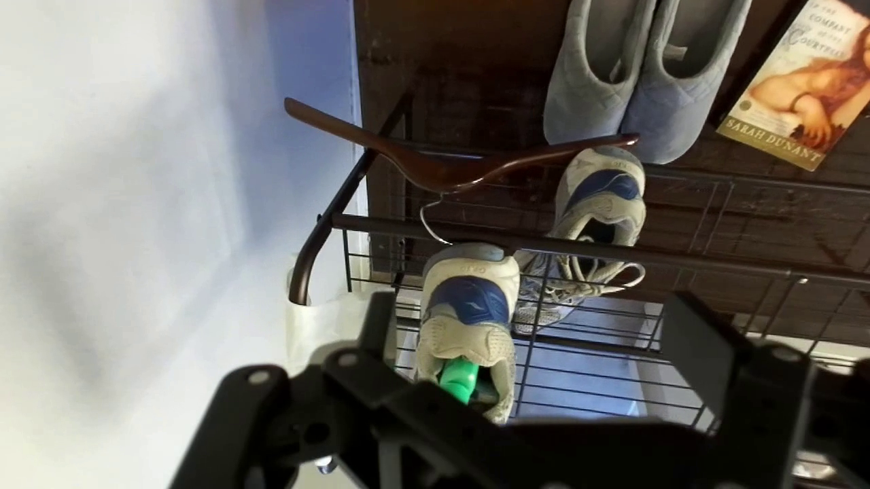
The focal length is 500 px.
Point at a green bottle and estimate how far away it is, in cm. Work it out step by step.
Location: (459, 379)
Endpoints: (442, 370), (476, 387)
Size in pixels = √((476 − 442)² + (387 − 370)²) = 38 px
Real size ≈ 2.9 cm
Distance from the camera = focal length × real size / size in pixels = 500 × 2.9 / 38 = 38.2 cm
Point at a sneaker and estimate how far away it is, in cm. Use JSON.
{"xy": [469, 319], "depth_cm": 37.6}
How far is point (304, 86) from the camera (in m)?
1.07
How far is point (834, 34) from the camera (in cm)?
55.8
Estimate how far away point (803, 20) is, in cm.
55.7
